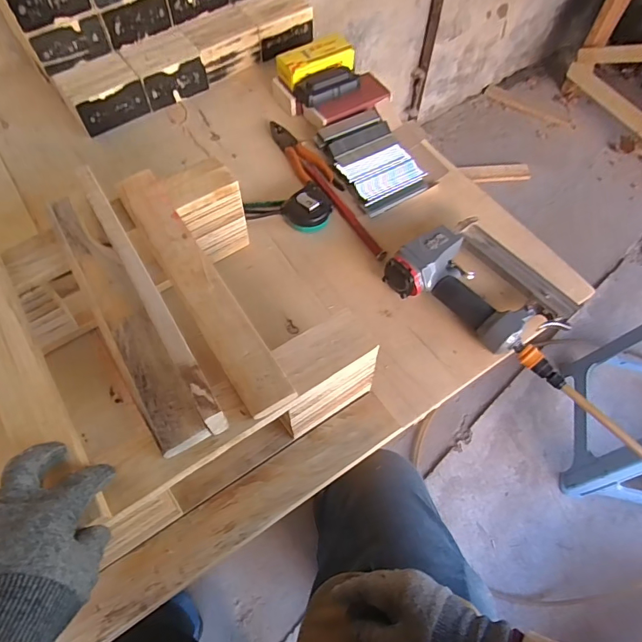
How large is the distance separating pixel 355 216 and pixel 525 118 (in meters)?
1.324

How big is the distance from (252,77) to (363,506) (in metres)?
0.794

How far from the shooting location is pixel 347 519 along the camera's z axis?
0.544m

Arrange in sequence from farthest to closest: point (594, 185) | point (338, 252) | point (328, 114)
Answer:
point (594, 185), point (328, 114), point (338, 252)

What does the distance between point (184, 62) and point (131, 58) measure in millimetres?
96

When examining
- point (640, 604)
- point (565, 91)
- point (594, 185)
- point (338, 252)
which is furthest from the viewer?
point (565, 91)

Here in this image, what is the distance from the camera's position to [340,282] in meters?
0.647

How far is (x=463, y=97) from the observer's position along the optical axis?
1.732 m

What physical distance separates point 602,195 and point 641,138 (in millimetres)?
233

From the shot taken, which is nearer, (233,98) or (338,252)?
(338,252)

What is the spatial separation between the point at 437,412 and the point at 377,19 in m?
1.091

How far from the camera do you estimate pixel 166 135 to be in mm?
814

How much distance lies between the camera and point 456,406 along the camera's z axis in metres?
1.174

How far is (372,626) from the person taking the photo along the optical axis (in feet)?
1.246

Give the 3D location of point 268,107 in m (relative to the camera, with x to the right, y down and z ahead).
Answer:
(-0.094, -0.368, 0.847)

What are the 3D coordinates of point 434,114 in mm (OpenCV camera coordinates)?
(415, -724, 1725)

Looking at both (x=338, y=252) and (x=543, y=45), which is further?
(x=543, y=45)

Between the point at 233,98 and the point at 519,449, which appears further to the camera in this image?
the point at 519,449

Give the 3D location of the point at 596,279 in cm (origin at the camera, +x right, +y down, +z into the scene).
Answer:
(85.7, -11.2, 139.0)

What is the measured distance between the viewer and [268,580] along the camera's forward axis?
0.940 meters

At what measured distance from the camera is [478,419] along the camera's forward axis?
1.164 m

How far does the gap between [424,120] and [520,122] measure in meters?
0.342

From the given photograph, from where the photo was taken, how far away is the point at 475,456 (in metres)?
1.108
